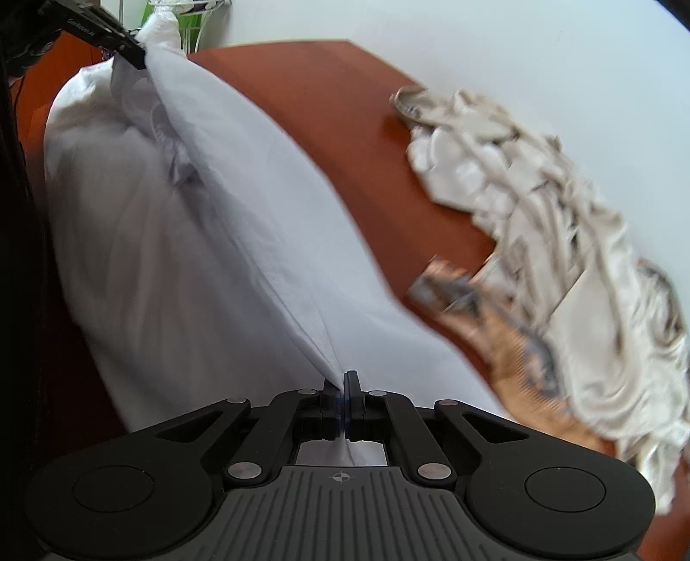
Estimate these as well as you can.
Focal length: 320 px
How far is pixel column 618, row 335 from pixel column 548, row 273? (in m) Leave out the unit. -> 0.116
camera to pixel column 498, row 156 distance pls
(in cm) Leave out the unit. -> 35.2
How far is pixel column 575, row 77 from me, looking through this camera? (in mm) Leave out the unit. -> 304
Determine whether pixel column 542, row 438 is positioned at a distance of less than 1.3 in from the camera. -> No.
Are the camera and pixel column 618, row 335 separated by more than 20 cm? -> Yes.
